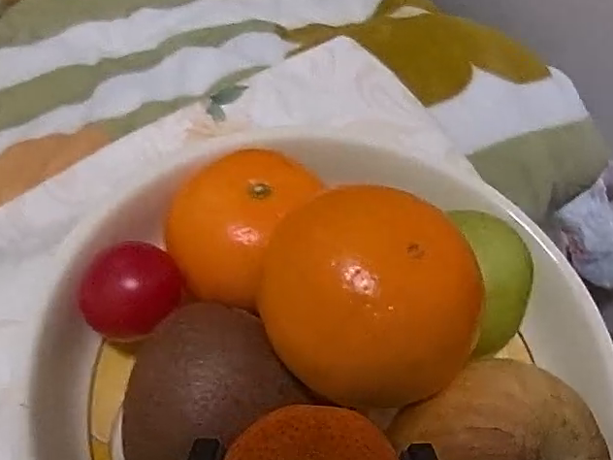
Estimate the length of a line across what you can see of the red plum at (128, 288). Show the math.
Actual span ≈ 3.2 cm
Endpoints: (88, 324), (168, 255)
Span in the image = √((168 − 88)² + (324 − 255)²) = 106 px
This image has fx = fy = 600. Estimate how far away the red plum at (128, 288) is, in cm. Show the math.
Depth = focal length × actual span ÷ span in the image = 600 × 3.2 ÷ 106 = 18.1 cm
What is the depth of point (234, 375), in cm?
15.2
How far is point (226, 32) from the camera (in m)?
0.514
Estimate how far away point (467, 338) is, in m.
0.146
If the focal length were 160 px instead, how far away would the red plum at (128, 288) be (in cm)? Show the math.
Depth = focal length × actual span ÷ span in the image = 160 × 3.2 ÷ 106 = 4.8 cm
